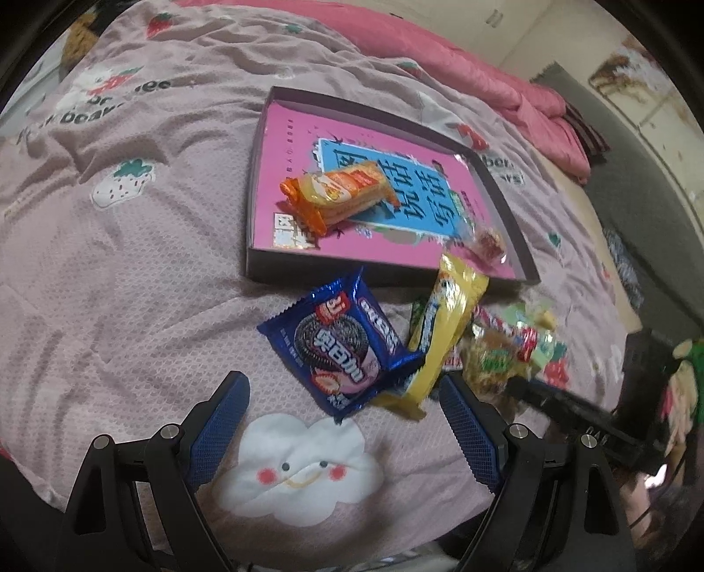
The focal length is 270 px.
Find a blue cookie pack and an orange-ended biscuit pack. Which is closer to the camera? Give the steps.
Blue cookie pack: pixel (335, 338), depth ≈ 14.2 cm
Orange-ended biscuit pack: pixel (324, 199), depth ≈ 17.5 cm
Comparison: 14.2 < 17.5
Answer: blue cookie pack
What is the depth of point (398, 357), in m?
0.144
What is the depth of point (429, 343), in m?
0.160
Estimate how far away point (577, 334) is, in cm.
29.7
